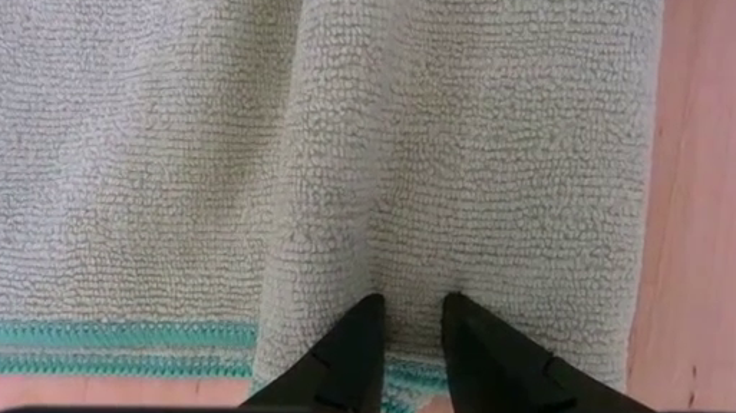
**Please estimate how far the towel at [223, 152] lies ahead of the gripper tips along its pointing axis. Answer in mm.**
18mm

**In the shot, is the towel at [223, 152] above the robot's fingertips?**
yes

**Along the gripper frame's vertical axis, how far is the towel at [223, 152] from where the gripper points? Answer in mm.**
up by 37mm

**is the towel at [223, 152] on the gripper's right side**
no

